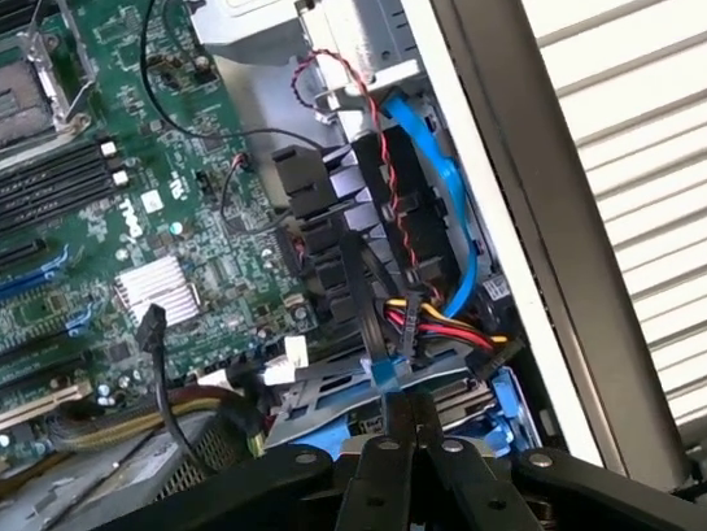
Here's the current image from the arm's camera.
What's the camera's distance to point (455, 33)? In metres, please.
0.200
Along the viewing direction, how far away is point (654, 194)? In metres, please.
0.378
which is deeper point (596, 388) or point (640, 281)
point (640, 281)
